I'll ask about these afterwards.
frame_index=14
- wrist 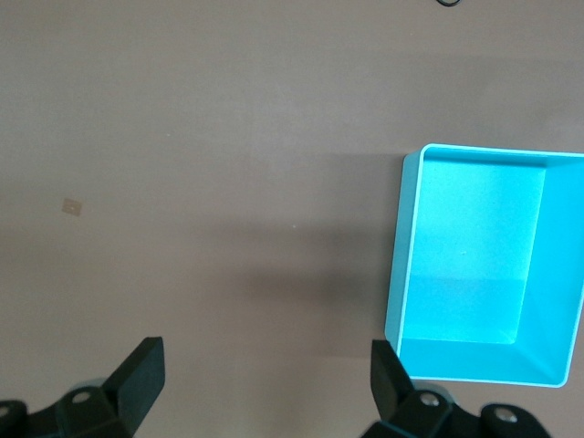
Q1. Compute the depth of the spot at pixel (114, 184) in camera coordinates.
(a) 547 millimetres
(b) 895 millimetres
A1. a

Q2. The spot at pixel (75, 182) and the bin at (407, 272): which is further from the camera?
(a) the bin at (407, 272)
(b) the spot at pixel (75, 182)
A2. b

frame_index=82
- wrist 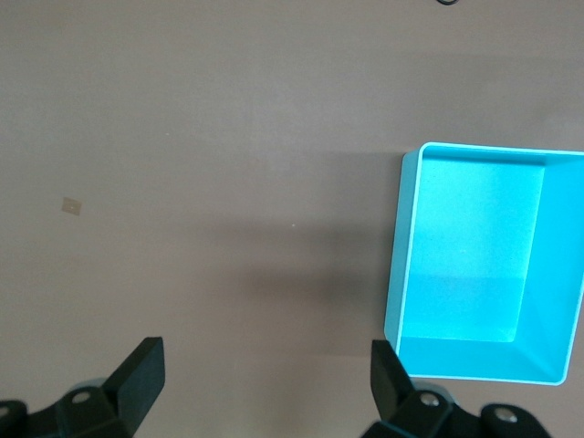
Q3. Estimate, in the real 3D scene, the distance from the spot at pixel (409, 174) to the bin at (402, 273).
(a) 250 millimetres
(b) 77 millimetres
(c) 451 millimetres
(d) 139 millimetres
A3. d

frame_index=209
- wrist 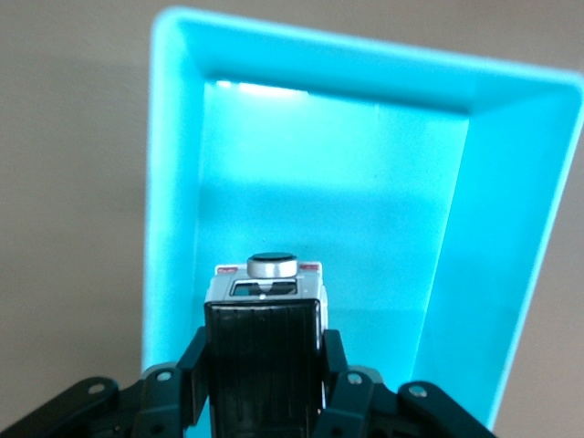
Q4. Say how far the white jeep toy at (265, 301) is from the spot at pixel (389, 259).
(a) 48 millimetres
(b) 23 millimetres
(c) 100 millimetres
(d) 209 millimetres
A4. d

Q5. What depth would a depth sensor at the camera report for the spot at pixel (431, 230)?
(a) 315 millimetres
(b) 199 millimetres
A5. a

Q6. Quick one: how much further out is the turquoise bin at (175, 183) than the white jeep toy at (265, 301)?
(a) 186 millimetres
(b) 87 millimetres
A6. b

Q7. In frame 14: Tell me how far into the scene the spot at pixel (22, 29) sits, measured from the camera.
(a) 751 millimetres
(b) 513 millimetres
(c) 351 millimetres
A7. b

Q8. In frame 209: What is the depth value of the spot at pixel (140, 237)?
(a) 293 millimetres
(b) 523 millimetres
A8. a

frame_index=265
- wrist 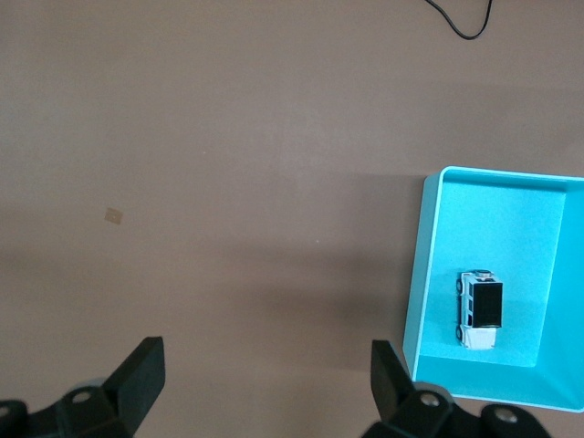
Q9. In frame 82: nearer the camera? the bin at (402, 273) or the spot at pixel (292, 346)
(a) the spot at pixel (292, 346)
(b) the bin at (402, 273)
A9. b

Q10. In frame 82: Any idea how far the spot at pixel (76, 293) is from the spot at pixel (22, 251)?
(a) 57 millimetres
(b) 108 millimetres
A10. b

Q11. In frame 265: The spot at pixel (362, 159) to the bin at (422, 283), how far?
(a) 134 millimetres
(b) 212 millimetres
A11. b

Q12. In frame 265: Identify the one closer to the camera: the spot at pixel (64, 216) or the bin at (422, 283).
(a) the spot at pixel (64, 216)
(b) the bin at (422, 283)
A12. b

